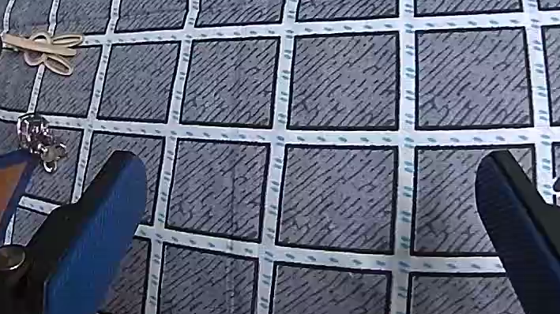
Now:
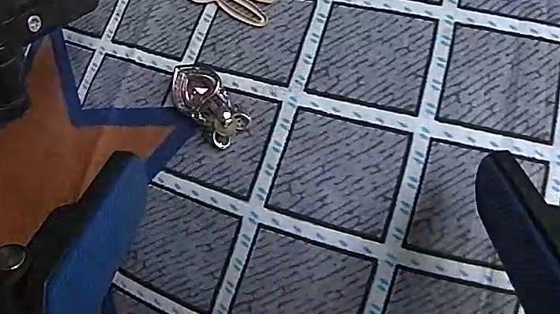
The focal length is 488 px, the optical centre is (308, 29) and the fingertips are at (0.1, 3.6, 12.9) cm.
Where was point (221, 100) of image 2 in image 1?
[46, 136]
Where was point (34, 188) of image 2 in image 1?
out of view
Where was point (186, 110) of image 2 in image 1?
[29, 148]
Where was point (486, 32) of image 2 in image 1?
[215, 43]
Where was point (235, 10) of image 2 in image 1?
[54, 66]
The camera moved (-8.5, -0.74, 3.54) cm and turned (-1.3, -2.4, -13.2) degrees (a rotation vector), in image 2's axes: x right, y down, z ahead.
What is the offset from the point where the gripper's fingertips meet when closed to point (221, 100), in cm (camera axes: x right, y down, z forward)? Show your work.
In image 1: (46, 136)
Lens distortion: too large to triangulate
Estimated depth ≈ 15.6 cm
Right of the camera = (x - centre x) × depth / focal length = (221 - 308) × 15.6 / 488 = -2.8 cm
Down from the camera = (y - centre y) × depth / focal length = (100 - 29) × 15.6 / 488 = 2.3 cm
From the fingertips = (right, down, depth) - fingertips = (-2.8, 2.3, 15.6) - (0.1, 3.6, 12.9) = (-2.9, -1.3, 2.7) cm
Would closing now pinch that exact spot? no
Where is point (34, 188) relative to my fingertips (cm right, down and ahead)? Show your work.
In image 1: out of view, so can't triangulate
Estimated depth ≈ 16.1 cm
Right of the camera ≈ -10.7 cm
Down from the camera ≈ 6.2 cm
From the fingertips = (right, down, depth) - fingertips = (-10.7, 6.2, 16.1) - (0.1, 3.6, 12.9) = (-10.8, 2.6, 3.2) cm
Would closing now pinch that exact spot? no
